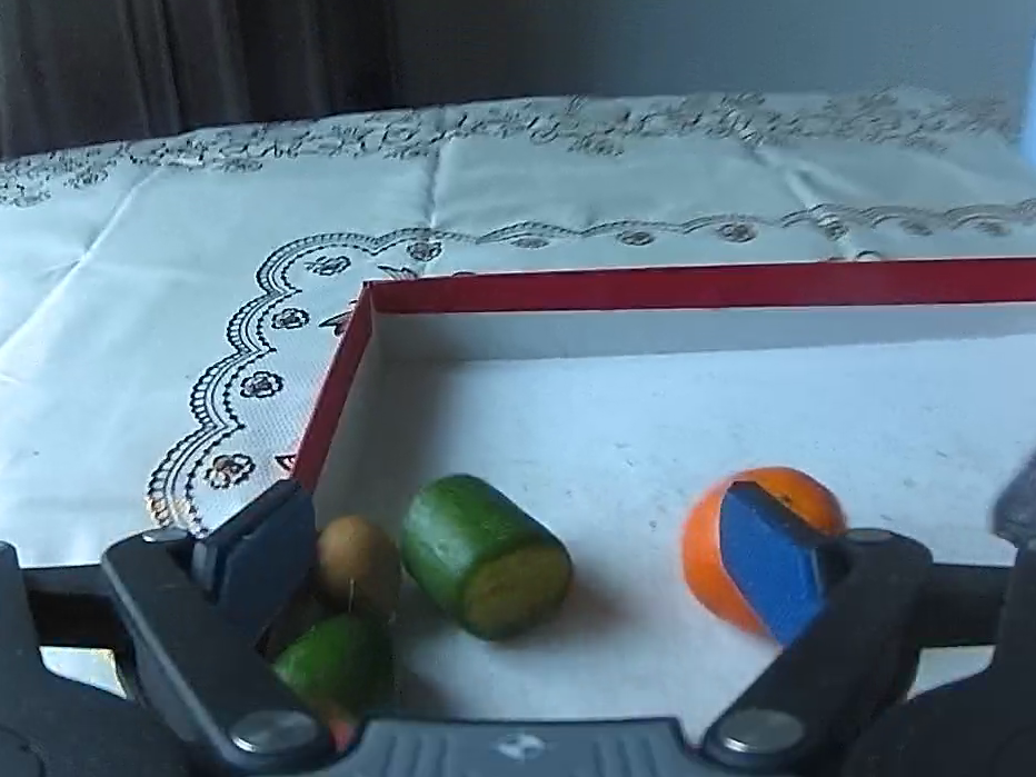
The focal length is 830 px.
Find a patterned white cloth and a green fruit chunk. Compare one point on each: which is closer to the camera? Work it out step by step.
Patterned white cloth: at (57, 352), depth ≈ 33.5 cm
Green fruit chunk: at (484, 558), depth ≈ 19.2 cm
Comparison: 19.2 < 33.5
Answer: green fruit chunk
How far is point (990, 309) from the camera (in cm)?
30.3
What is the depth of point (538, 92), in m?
1.277
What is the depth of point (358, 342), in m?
0.286
